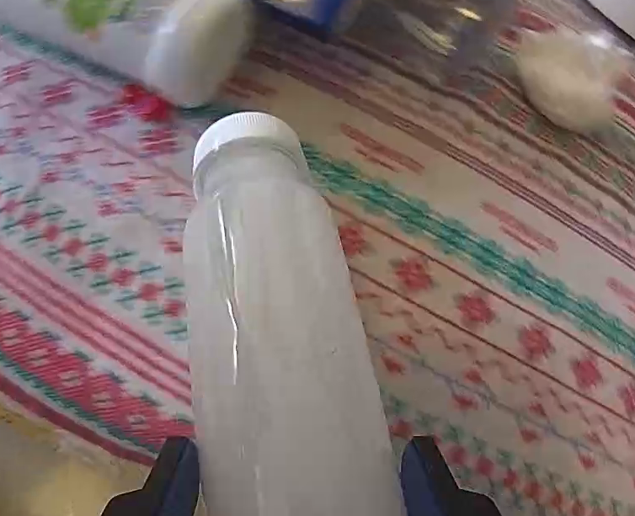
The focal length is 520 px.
Input: Please report the distance between the lens and pixel column 343, row 311. Measure in centimetres. Reply in plain English.
Output: Pixel column 343, row 311 is at a depth of 12.4 centimeters.
Input: How much distance separates the camera from pixel column 500, row 35 (centimetres)? Reply in plain English.
Output: Along the camera's viewing axis, pixel column 500, row 35 is 27.4 centimeters out.
Input: Let me know the depth of pixel column 188, row 117. Measure in centimetres. Reply in plain English.
Output: The z-distance from the camera to pixel column 188, row 117 is 20.4 centimeters.
